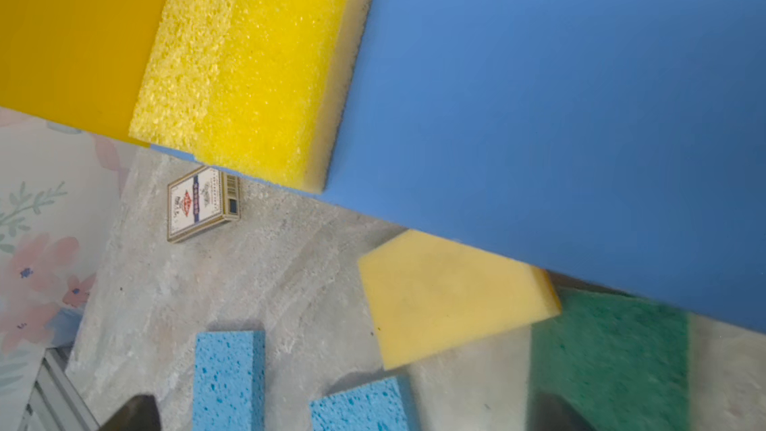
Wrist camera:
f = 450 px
Q1. If a vertical crop line were drawn between the dark green sponge at (609, 353) and the pale yellow sponge at (447, 294), which side, right or left, should you keep to retain the pale yellow sponge at (447, 294)?
A1. left

Q2. Of right or left, which half of the picture lacks the part of the blue board at (690, 83)?
A2. left

Q3. Which way should I push the dark green sponge at (609, 353) to get it farther from the pale yellow sponge at (447, 294): right or left, from the camera's view?
A3. right

Q4. Suppose the image is mirrored across its vertical midline. Is the blue board at (690, 83) then left or right of centre?
A4. left

Q5. Once the photo is flipped left to right, which side of the frame holds the small printed box at (204, 192), left or right?
A5. right

